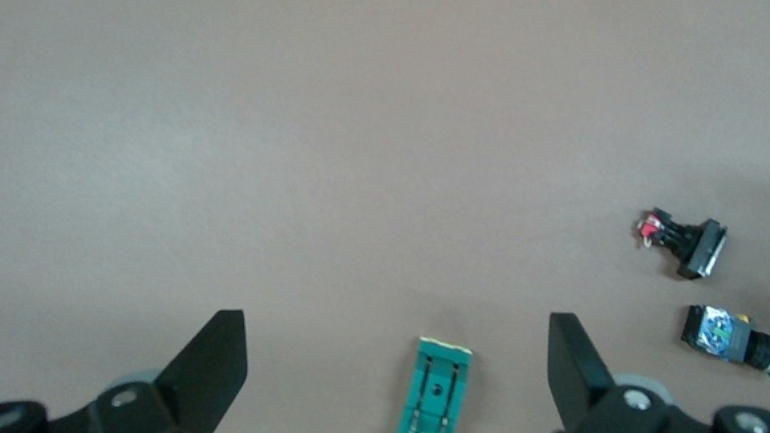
Q: How deep is the load switch at (757, 344) relative to the fingertips, in the gripper's pointing direction, in cm? A rough figure will do.
A: About 24 cm
Q: Give me the in-plane correction for aiming the gripper at the load switch at (757, 344). (Unit: cm) A rough figure will do.
A: Right by 27 cm; down by 12 cm
